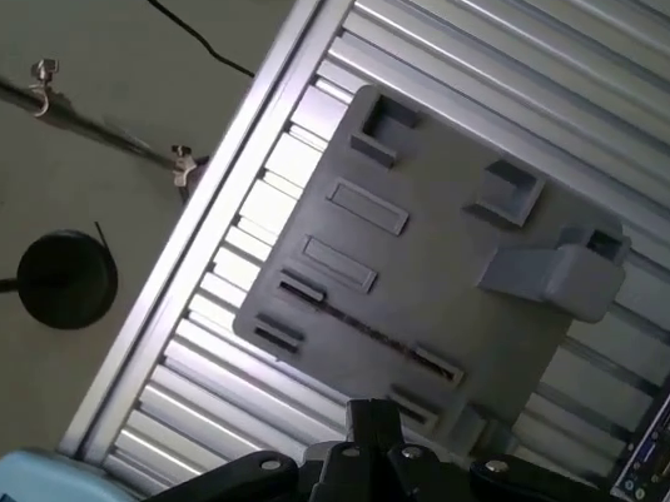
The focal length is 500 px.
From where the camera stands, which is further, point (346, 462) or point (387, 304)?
point (387, 304)

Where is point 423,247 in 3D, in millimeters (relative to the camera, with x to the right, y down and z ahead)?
(64, -3, 356)

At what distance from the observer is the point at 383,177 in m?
0.357

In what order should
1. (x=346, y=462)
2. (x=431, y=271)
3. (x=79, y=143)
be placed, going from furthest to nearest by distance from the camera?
1. (x=79, y=143)
2. (x=431, y=271)
3. (x=346, y=462)

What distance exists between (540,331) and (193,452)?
0.273 m

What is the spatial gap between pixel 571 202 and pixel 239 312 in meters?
0.252

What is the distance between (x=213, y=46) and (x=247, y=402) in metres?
1.023

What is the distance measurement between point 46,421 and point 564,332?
1259 mm

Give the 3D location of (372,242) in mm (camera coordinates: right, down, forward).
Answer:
(27, -6, 356)

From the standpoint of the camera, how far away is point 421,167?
0.358m

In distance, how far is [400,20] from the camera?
36.6cm

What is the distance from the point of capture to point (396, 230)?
0.349 meters

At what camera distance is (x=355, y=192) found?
350mm

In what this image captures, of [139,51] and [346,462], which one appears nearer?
[346,462]

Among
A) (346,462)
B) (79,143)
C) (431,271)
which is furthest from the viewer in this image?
(79,143)

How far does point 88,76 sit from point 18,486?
1090mm

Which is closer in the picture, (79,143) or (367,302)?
(367,302)

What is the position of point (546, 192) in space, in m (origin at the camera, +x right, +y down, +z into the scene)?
(0.152, -0.042, 0.357)

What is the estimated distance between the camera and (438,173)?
1.172 ft

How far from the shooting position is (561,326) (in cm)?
35.9

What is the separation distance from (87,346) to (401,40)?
1110 millimetres

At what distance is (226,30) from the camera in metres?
1.170

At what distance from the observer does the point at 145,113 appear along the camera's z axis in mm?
1176
